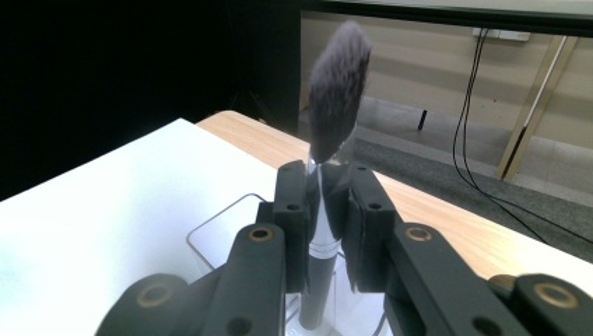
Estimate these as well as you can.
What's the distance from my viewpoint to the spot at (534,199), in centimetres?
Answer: 127.3 centimetres.
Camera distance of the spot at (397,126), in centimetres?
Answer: Around 176.9 centimetres.
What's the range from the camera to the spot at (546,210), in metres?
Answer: 1.223 metres.
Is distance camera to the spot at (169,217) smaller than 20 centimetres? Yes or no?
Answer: no
